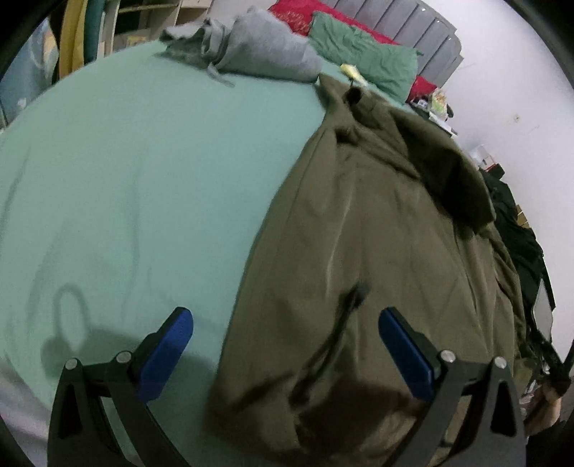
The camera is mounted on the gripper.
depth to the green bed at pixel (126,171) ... 0.139 m
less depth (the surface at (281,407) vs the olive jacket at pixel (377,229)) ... the surface at (281,407)
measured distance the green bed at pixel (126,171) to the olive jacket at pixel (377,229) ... 0.234 m
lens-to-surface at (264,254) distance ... 0.141 m
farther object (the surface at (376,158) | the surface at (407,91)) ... the surface at (407,91)
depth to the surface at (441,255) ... 0.232 m
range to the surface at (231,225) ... 0.148 m
